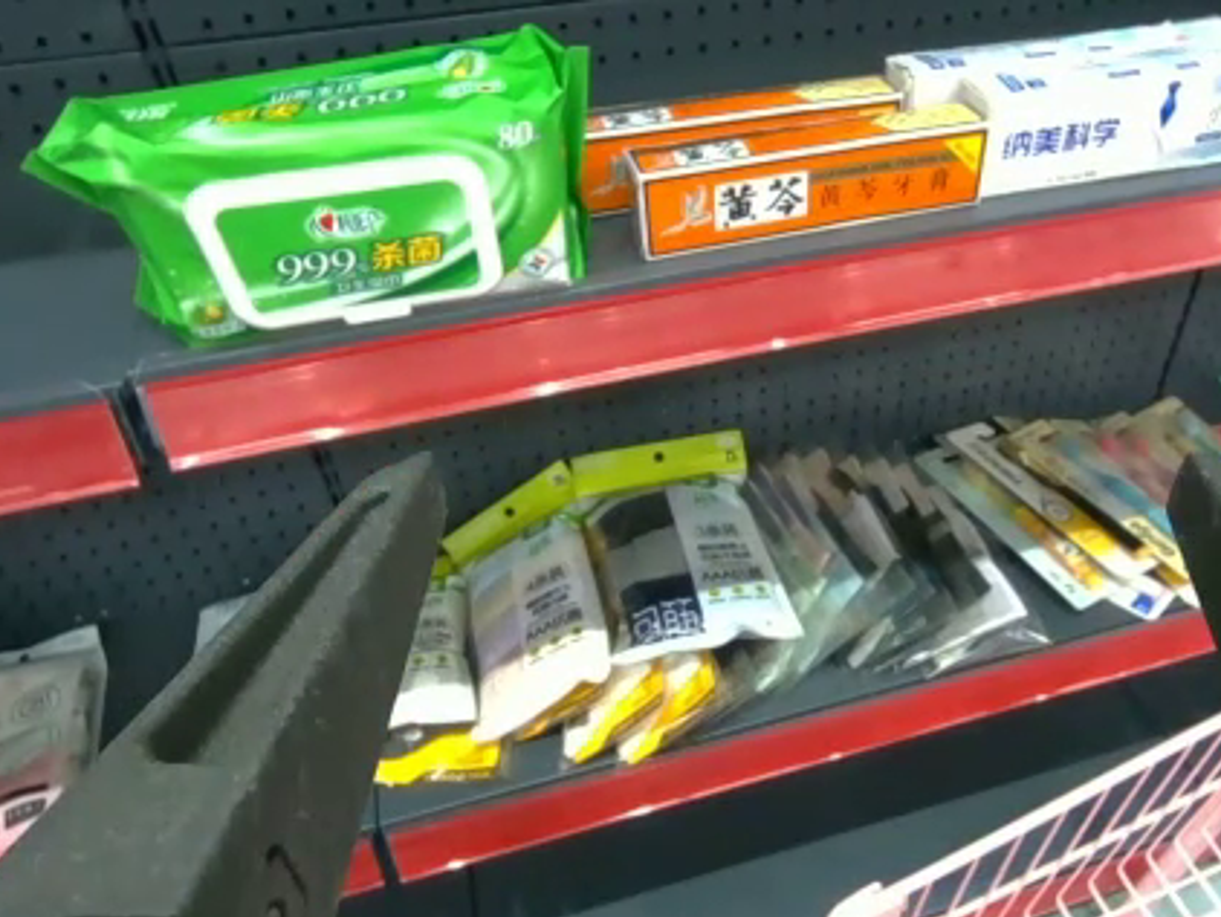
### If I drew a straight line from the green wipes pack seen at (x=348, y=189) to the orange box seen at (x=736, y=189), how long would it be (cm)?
17.7 cm or so.

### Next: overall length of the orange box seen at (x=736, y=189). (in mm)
It measures roughly 176 mm.

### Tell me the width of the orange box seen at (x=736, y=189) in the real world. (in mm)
Just about 48 mm.

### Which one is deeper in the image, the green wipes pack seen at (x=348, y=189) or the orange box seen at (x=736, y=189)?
The orange box is the farther one.

